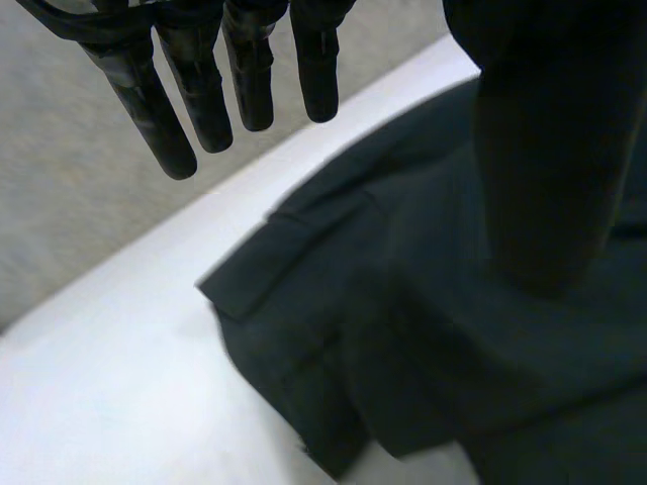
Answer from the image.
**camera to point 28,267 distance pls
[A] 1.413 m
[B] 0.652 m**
B

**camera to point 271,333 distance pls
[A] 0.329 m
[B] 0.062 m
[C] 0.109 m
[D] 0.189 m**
A

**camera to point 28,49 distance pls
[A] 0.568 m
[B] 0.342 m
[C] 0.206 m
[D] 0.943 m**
A

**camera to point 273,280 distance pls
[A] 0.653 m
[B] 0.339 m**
B

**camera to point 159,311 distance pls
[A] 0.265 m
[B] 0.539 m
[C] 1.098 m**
B

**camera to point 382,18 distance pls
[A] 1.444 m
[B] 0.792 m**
B

